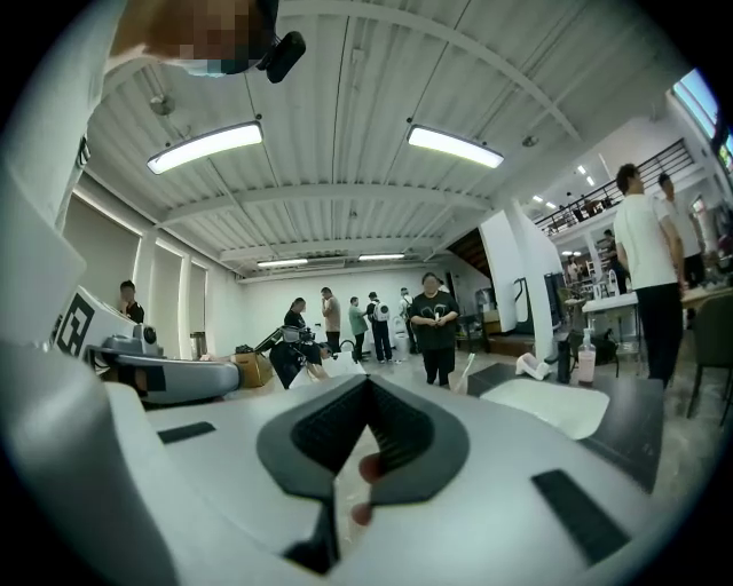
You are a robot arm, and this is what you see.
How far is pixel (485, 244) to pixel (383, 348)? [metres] 3.0 metres
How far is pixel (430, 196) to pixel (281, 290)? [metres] 3.9 metres
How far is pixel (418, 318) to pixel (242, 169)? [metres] 2.6 metres
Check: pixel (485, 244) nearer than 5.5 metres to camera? Yes
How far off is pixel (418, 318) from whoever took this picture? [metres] 1.8 metres
